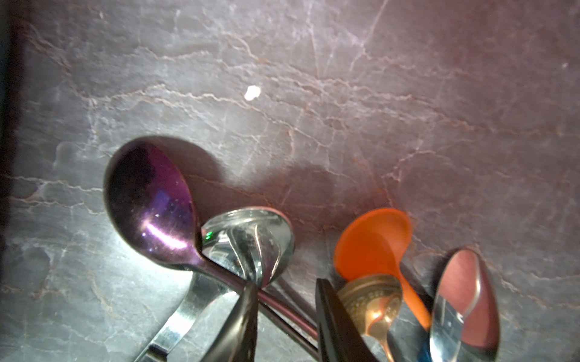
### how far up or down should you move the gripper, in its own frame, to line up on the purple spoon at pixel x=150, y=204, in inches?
Shift 1.6 in up.

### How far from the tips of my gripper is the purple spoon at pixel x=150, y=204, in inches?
Approximately 2.8 in.

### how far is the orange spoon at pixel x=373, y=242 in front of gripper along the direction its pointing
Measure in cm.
About 1.7 cm along the axis.

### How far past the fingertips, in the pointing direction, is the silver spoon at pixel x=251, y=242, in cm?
About 1.0 cm along the axis.

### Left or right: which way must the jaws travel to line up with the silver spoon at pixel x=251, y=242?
Left, I think.

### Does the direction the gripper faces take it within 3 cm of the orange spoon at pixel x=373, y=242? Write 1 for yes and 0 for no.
0

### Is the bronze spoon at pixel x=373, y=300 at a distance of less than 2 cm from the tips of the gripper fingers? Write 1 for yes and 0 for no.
0

